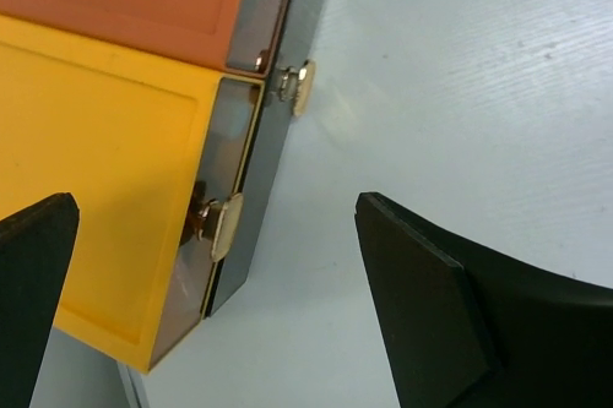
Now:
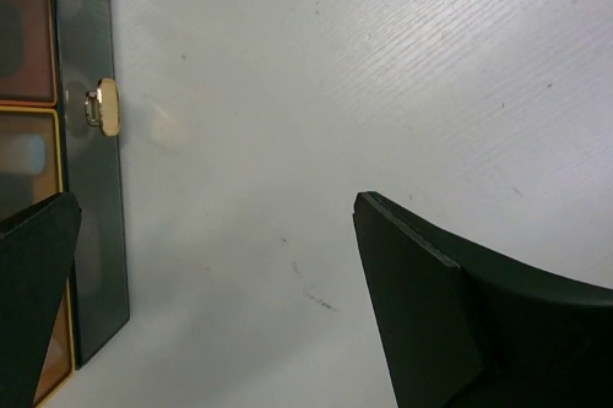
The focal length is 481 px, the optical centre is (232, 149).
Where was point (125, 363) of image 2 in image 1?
[226, 315]
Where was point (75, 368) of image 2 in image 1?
[203, 318]
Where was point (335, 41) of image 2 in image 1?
[556, 92]
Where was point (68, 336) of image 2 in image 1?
[206, 291]
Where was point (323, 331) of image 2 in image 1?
hidden
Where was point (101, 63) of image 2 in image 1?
[304, 39]
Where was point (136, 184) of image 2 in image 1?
[293, 161]
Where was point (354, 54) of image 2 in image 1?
[572, 113]
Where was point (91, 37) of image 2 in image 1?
[308, 12]
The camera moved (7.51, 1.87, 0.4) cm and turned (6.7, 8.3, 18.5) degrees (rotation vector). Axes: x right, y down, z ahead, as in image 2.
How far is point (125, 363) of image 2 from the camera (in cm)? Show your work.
In image 1: (226, 315)
Lens distortion: small
Corrected for the turn = (226, 315) rotated by (-6.7, -8.3, -18.5) degrees = (220, 385)
Shift in x = 220 - 125 = 95 px
Pixels from centre = 220 - 232 = -12 px
Depth = (focal length × move right - pixels from centre × move ahead) / shift = (481 × 7.51 - (-12) × 0.4) / 95 = (3612.31 - (-4.8)) / 95 = 3617.11 / 95 = 38.1 cm
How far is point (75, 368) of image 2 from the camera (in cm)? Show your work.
In image 1: (203, 318)
Lens distortion: small
Corrected for the turn = (203, 318) rotated by (-6.7, -8.3, -18.5) degrees = (198, 398)
Shift in x = 198 - 75 = 123 px
Pixels from centre = 198 - 232 = -34 px
Depth = (focal length × move right - pixels from centre × move ahead) / shift = (481 × 7.51 - (-34) × 0.4) / 123 = (3612.31 - (-13.6)) / 123 = 3625.91 / 123 = 29.5 cm
